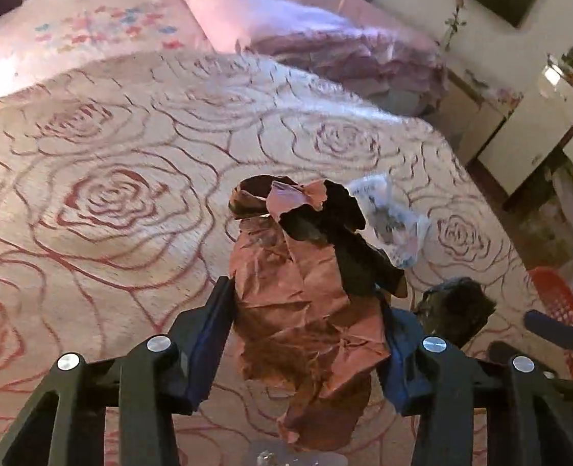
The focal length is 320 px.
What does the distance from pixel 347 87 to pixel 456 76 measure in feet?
3.61

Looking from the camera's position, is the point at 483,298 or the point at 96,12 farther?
the point at 96,12

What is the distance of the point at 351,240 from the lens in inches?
3.92

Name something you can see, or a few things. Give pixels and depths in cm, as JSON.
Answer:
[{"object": "bed", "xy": [90, 154], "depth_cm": 20.6}]

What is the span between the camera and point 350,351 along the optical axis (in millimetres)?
92

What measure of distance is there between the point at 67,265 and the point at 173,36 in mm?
702

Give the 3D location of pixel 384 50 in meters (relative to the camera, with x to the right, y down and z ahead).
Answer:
(0.261, -0.480, 0.704)

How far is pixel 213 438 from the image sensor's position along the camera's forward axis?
134 millimetres

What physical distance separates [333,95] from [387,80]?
0.51 meters

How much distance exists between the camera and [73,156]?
7.85 inches

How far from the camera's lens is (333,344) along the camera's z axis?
0.315 ft

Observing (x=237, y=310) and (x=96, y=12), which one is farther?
(x=96, y=12)

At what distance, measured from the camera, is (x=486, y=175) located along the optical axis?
1450 mm

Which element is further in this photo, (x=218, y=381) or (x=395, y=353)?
(x=218, y=381)

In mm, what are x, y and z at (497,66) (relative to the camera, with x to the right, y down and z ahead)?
(1315, -1004, 1426)

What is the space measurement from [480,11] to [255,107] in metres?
2.06

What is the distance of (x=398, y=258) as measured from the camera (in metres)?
0.21

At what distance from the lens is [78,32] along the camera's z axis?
55.5cm
